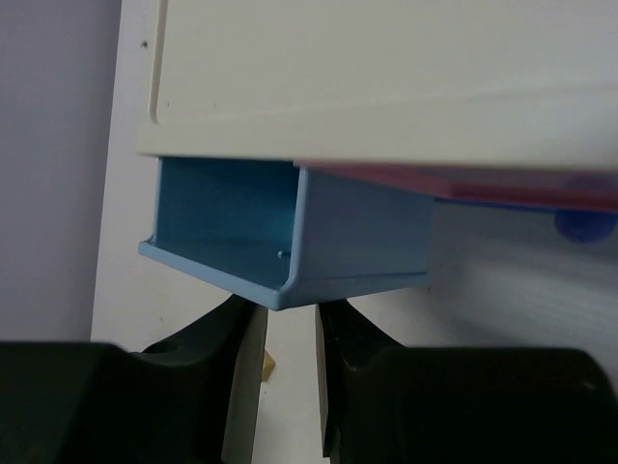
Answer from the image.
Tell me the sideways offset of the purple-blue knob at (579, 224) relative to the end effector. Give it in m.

right 0.104

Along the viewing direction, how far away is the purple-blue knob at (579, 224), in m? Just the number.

0.135

